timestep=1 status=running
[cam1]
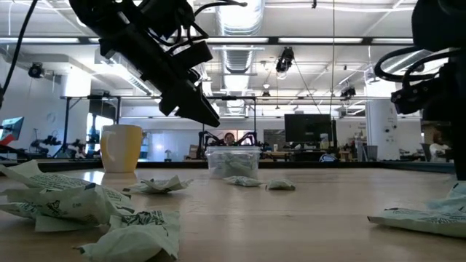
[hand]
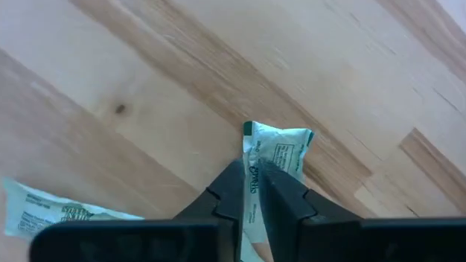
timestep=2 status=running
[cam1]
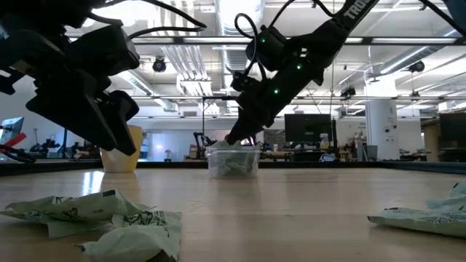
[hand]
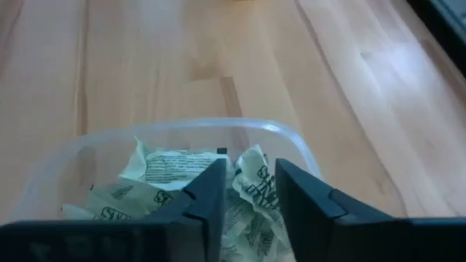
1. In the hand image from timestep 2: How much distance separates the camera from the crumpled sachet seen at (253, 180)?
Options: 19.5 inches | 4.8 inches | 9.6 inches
4.8 inches
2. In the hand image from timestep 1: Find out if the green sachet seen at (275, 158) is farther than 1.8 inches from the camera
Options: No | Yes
Yes
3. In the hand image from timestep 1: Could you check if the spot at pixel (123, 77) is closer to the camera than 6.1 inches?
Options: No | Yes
Yes
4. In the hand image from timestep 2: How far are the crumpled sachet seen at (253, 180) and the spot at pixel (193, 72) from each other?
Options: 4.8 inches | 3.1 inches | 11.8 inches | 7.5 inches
4.8 inches
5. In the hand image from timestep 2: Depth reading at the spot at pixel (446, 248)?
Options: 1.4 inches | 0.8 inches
1.4 inches
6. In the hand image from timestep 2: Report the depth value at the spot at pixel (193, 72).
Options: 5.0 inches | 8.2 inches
8.2 inches
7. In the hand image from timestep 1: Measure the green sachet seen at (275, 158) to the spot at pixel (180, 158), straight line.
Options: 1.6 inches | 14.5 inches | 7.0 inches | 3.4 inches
1.6 inches
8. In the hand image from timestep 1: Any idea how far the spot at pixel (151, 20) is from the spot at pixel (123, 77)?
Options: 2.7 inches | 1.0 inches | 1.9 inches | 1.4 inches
1.0 inches
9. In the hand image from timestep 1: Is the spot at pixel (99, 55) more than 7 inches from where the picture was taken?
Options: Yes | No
No
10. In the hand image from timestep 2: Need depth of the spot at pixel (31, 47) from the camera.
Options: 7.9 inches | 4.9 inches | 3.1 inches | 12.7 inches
7.9 inches
